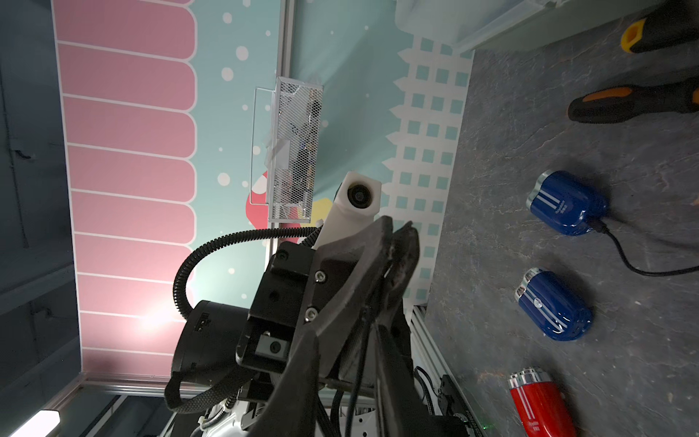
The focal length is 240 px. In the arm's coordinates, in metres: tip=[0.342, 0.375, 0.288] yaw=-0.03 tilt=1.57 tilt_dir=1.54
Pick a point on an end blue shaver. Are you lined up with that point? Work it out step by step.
End blue shaver: pixel (564, 202)
Going straight down, the gripper lands: right of the picture
Gap right in the picture ≈ 0.014 m, after correcting for the viewing angle (in raw pixels, the point is left of the landing spot)
Gap up in the picture ≈ 0.179 m
Picture right, in the arm's axes = (cos(yaw), sin(yaw)) = (cos(-0.03), sin(-0.03)) = (1.000, -0.030)
Picture up, in the arm's axes = (-sin(yaw), cos(yaw)) = (0.030, 1.000)
Move = gap right × picture right + gap up × picture up = 0.014 × (1.000, -0.030) + 0.179 × (0.030, 1.000) = (0.019, 0.179) m
New position = tip + move = (0.342, 0.375) + (0.019, 0.179) = (0.361, 0.554) m
Distance to move = √(0.019² + 0.179²) = 0.180 m
Lined up (within 0.02 m)? 0.180 ≥ 0.02, so no
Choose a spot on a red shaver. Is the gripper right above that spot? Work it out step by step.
Red shaver: pixel (544, 416)
Going straight down, the gripper lands: right of the picture
Gap right in the picture ≈ -0.181 m
Gap up in the picture ≈ 0.083 m
Picture right, in the arm's axes = (cos(yaw), sin(yaw)) = (cos(-0.03), sin(-0.03)) = (1.000, -0.030)
Picture up, in the arm's axes = (-sin(yaw), cos(yaw)) = (0.030, 1.000)
Move = gap right × picture right + gap up × picture up = -0.181 × (1.000, -0.030) + 0.083 × (0.030, 1.000) = (-0.179, 0.088) m
New position = tip + move = (0.342, 0.375) + (-0.179, 0.088) = (0.163, 0.463) m
Distance to move = √((-0.179)² + 0.088²) = 0.199 m
Lined up (within 0.02 m)? 0.199 ≥ 0.02, so no
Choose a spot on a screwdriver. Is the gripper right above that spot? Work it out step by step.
Screwdriver: pixel (612, 105)
Going straight down, the gripper lands: right of the picture
Gap right in the picture ≈ 0.105 m, after correcting for the viewing angle (in raw pixels, the point is left of the landing spot)
Gap up in the picture ≈ 0.187 m
Picture right, in the arm's axes = (cos(yaw), sin(yaw)) = (cos(-0.03), sin(-0.03)) = (1.000, -0.030)
Picture up, in the arm's axes = (-sin(yaw), cos(yaw)) = (0.030, 1.000)
Move = gap right × picture right + gap up × picture up = 0.105 × (1.000, -0.030) + 0.187 × (0.030, 1.000) = (0.111, 0.184) m
New position = tip + move = (0.342, 0.375) + (0.111, 0.184) = (0.453, 0.559) m
Distance to move = √(0.111² + 0.184²) = 0.215 m
Lined up (within 0.02 m)? 0.215 ≥ 0.02, so no
